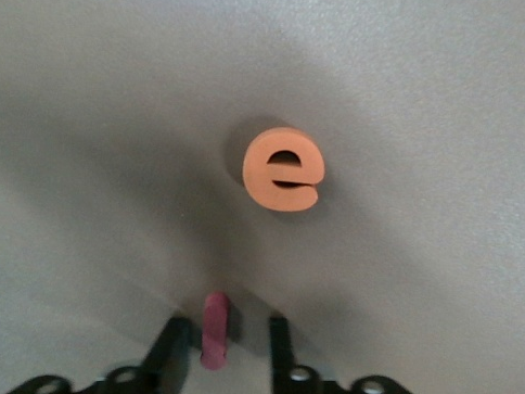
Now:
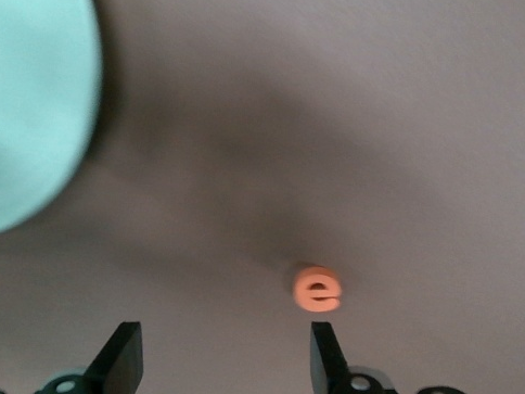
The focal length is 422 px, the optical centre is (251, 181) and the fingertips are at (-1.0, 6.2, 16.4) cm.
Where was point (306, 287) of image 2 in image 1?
[268, 158]
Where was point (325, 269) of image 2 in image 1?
[300, 131]
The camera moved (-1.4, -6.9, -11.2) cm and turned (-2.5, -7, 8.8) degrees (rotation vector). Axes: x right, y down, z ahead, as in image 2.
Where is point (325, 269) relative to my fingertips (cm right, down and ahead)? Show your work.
Match in image 1: (300, 131)
Lens distortion: small
With the camera's turn undone = (300, 131) rotated by (2.5, 7, -8.8) degrees = (344, 100)
Parallax in y = 100 - 269 = -169 px
Pixels from centre = 100 - 181 = -81 px
Depth = (focal length × move down - pixels from centre × move ahead) / parallax = (422 × (-6.9) - (-81) × (-11.2)) / (-169) = (-2911.8 - 907.2) / (-169) = -3819 / (-169) = 22.6 cm
Right of the camera = (x - centre x) × depth / focal length = (325 - 251) × 22.6 / 422 = 4.0 cm
Down from the camera = (y - centre y) × depth / focal length = (269 - 181) × 22.6 / 422 = 4.7 cm
Offset = (right, down, depth) - fingertips = (4.0, 4.7, 22.6) - (-1.0, 6.2, 16.4) = (5.0, -1.5, 6.2) cm
Between the fingers? no
